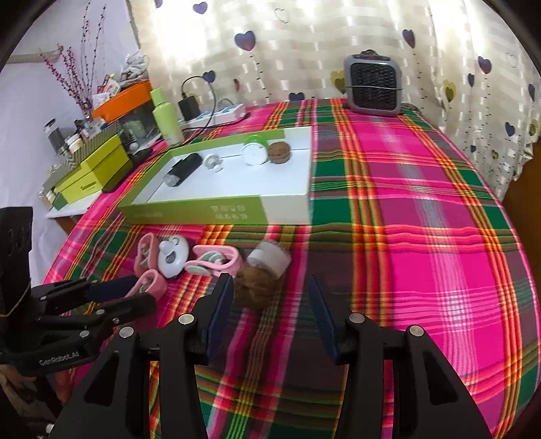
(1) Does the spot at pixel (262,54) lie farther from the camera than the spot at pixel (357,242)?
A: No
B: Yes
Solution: B
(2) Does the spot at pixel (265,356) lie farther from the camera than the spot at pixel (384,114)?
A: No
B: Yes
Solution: A
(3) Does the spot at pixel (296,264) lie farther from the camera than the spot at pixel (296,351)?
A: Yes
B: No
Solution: A
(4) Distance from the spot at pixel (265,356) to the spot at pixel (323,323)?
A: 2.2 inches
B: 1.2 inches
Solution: A
